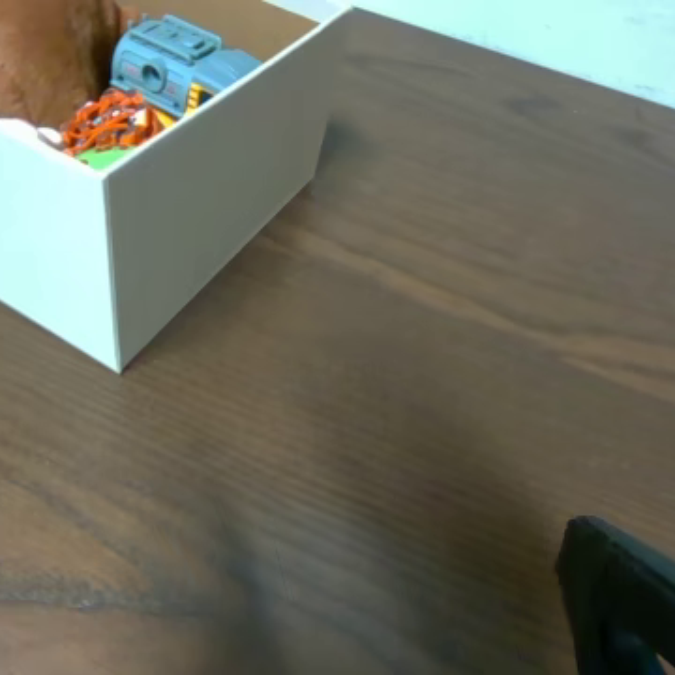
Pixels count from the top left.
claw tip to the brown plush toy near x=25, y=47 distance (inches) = 11.2
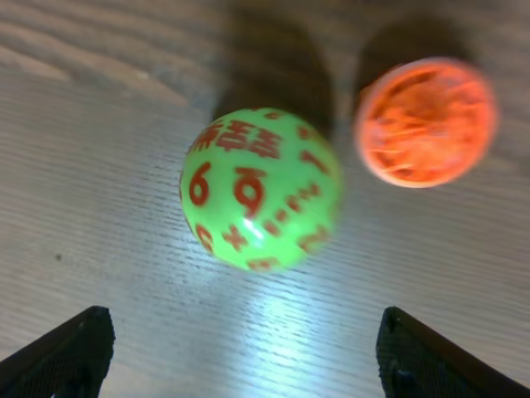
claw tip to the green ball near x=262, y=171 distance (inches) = 2.0
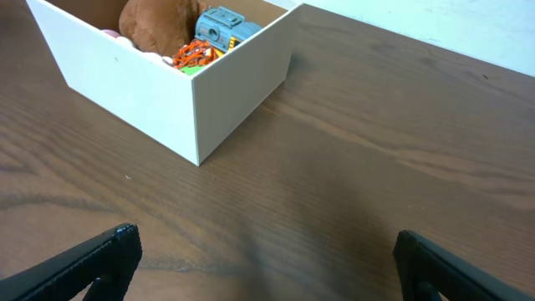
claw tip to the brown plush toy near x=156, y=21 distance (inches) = 11.2
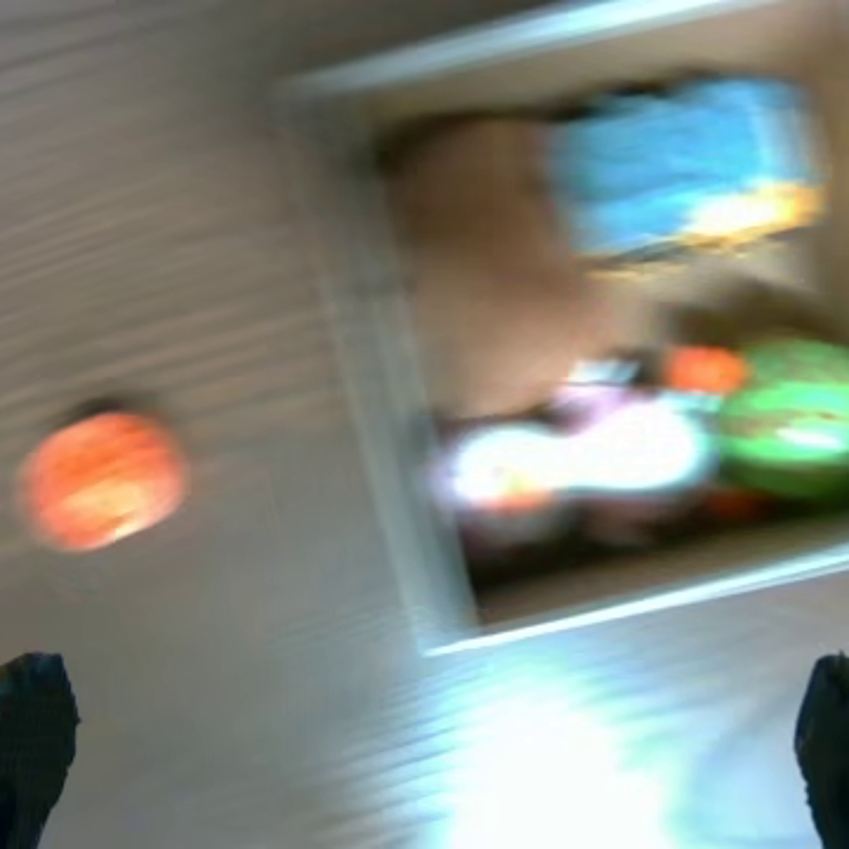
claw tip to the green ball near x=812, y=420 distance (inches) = 9.0
